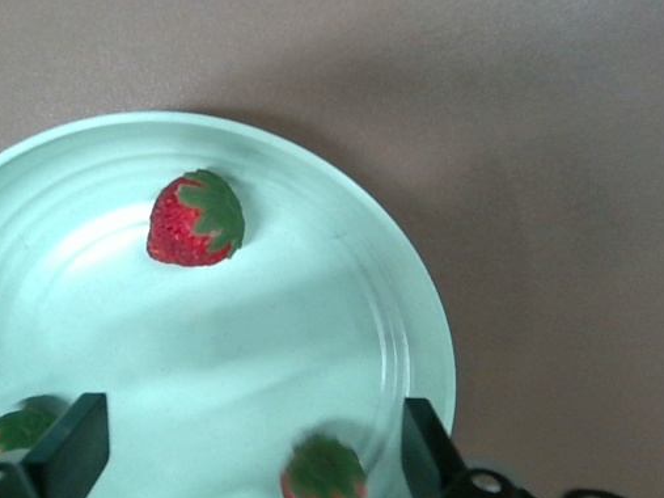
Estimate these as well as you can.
in-plane offset from the gripper axis to the pale mint-green plate at pixel (29,291): Left 8.6 centimetres; up 3.9 centimetres
Wrist image vertical direction from the tool axis for the strawberry at pixel (195,216): Up
left or right from the jaws to the strawberry at pixel (195,216): Left
